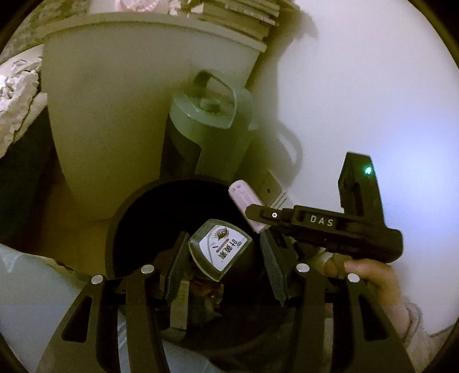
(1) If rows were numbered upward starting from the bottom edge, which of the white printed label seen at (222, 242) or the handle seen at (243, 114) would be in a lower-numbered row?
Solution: The white printed label
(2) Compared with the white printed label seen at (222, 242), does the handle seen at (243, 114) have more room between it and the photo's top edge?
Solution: No
